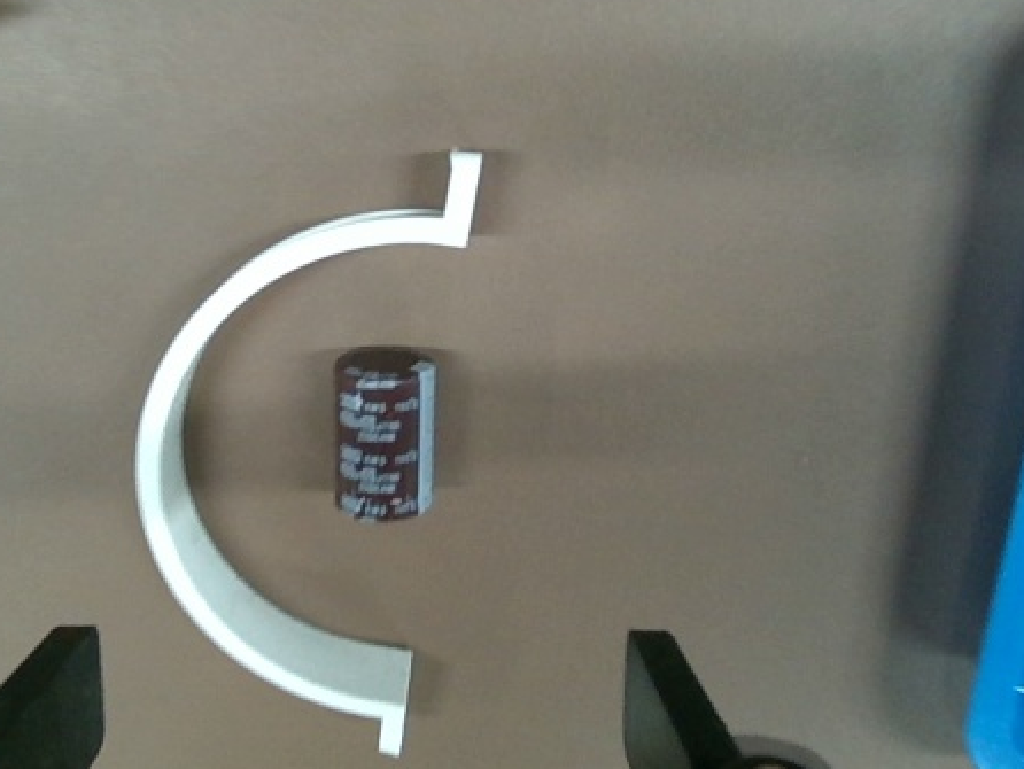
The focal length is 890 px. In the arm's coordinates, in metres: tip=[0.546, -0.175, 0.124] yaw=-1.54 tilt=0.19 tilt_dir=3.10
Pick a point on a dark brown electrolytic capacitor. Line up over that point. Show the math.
Dark brown electrolytic capacitor: at (382, 437)
Going straight down, the gripper lands at: (386, 464)
Error right in the picture ≈ -0.001 m
Error up in the picture ≈ 0.009 m
Picture right, in the arm's axes = (cos(yaw), sin(yaw)) = (cos(-1.54), sin(-1.54)) = (0.031, -1.000)
Picture up, in the arm's axes = (-sin(yaw), cos(yaw)) = (1.000, 0.031)
Move = error right * picture right + error up * picture up = -0.001 * (0.031, -1.000) + 0.009 * (1.000, 0.031) = (0.009, 0.001) m
Target = tip + move = (0.546, -0.175) + (0.009, 0.001) = (0.555, -0.174) m
Distance to move = sqrt(0.009^2 + 0.001^2) = 0.009 m
Lined up already (within 0.02 m)? 0.009 < 0.02, so yes
